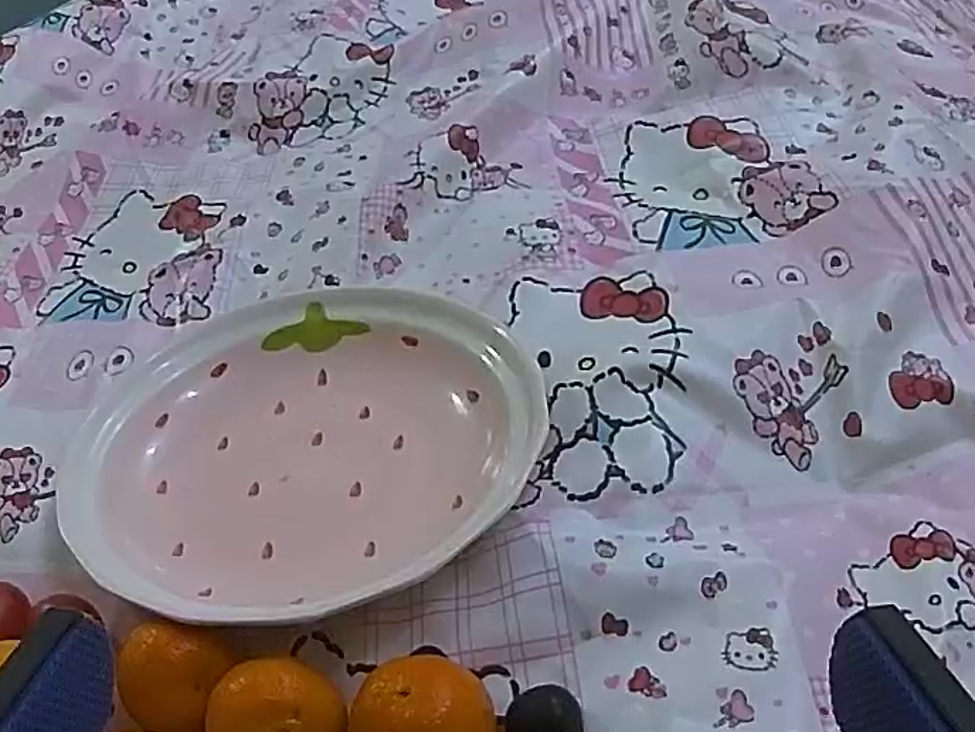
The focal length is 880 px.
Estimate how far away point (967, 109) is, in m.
0.48
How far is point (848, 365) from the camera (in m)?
0.34
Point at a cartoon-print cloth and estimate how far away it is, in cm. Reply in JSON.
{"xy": [911, 273], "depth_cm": 36.1}
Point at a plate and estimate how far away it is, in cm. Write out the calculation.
Location: (305, 457)
Opposite edges: (66, 539), (537, 370)
Apparent size = √((537 − 66)² + (539 − 370)²) = 500 px
Actual size ≈ 19.8 cm
Depth = focal length × actual size / apparent size = 880 × 19.8 / 500 = 34.8 cm
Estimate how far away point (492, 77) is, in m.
0.58
